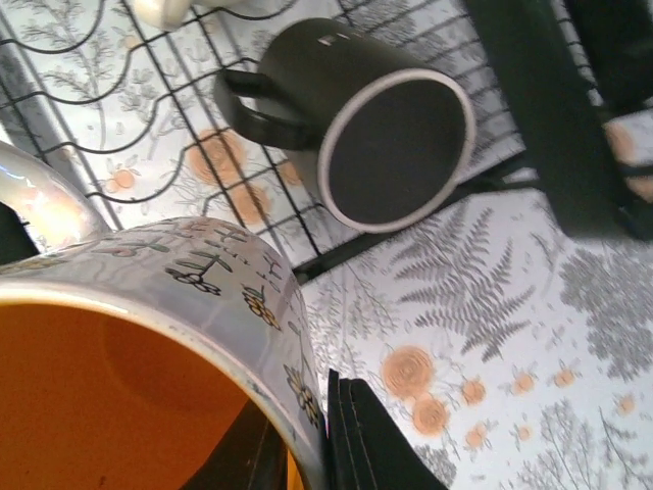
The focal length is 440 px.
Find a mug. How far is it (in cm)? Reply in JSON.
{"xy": [368, 117], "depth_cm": 18.9}
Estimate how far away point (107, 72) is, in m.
0.30
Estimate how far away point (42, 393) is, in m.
0.12
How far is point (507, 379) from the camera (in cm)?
34.8
